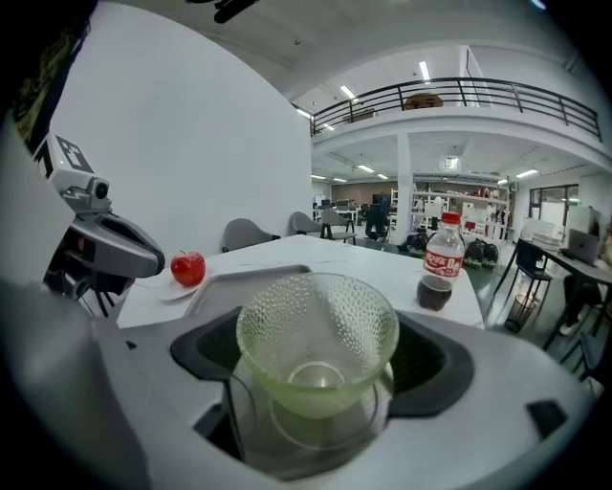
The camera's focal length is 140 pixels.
What is the distance between the camera and pixel x=357, y=183? Answer in metres.
Roughly 5.87 m.

Does the camera see pixel x=352, y=247 at a greater distance than pixel x=399, y=245?
No

how far away is pixel x=268, y=122 from the camera in this shot
Answer in metres.
Roughly 1.25 m from the viewpoint.

Estimate depth: pixel x=394, y=244. Answer in metres.
It's roughly 2.75 m from the lens.

Along the viewing direction, how far away is pixel x=414, y=204? Answer in metres.
Depth: 2.57 m.

